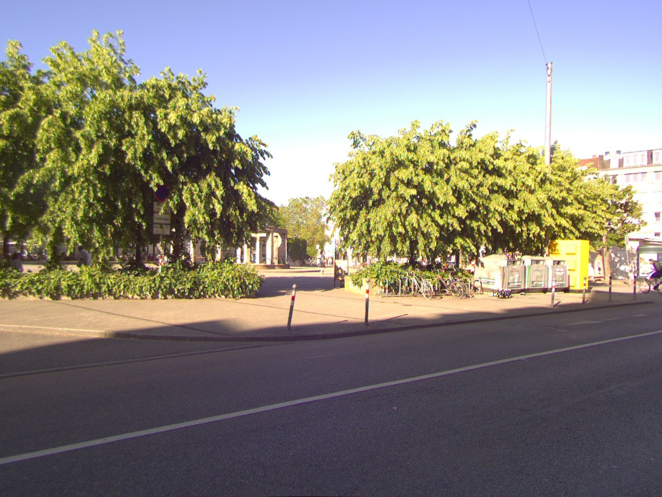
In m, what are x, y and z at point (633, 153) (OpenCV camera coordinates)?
(50.33, -15.26, 70.60)

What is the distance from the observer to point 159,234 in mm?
13595

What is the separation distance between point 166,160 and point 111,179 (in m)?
1.85

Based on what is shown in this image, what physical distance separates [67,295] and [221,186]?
237 inches

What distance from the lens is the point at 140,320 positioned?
29.1 feet

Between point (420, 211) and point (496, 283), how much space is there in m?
4.48

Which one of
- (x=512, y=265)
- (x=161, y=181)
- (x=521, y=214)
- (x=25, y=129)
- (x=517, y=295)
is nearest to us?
(x=25, y=129)

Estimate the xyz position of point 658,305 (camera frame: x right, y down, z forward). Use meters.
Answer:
(10.92, 1.85, 14.16)

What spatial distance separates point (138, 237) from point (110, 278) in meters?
1.65

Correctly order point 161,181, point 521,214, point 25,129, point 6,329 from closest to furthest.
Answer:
point 6,329 < point 25,129 < point 161,181 < point 521,214

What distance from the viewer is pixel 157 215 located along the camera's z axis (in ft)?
43.3

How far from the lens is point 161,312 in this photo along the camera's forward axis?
10.1 m

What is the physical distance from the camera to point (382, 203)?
53.4 feet

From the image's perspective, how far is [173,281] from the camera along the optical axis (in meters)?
13.3

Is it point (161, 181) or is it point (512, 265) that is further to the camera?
point (512, 265)

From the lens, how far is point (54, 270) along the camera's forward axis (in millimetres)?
12318

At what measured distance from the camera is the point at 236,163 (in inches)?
533

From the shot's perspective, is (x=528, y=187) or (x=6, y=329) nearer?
(x=6, y=329)

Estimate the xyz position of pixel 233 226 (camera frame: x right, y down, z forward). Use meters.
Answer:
(-3.33, -0.71, 13.81)

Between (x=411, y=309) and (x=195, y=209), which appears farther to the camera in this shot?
(x=195, y=209)

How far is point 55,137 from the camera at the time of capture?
11.3 meters

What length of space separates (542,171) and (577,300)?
7.36 m

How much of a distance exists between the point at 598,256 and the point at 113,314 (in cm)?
4081
